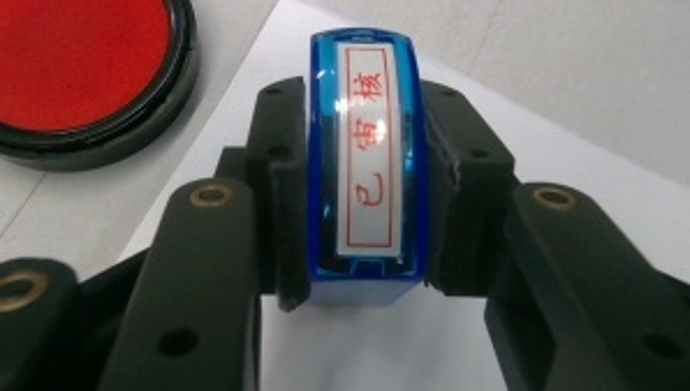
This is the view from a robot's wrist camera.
How far away from the viewer does the blue stamp seen at <364, 165> sit? -> 91mm.
quick q: pixel <531, 290> under 34mm from the cam? (yes/no) -> No.
How far from the camera would you say pixel <665, 209> is? -> 149mm.
How far off is pixel <353, 345> from whoever took this picture? -> 127mm.
How far into the scene is pixel <573, 79>, counting from the camera? -> 158mm.
Camera distance of pixel <505, 227>? -> 78mm.
Estimate the camera's range to pixel <672, 151>. -> 155mm.
camera to pixel <394, 26> distance pls -> 155mm.
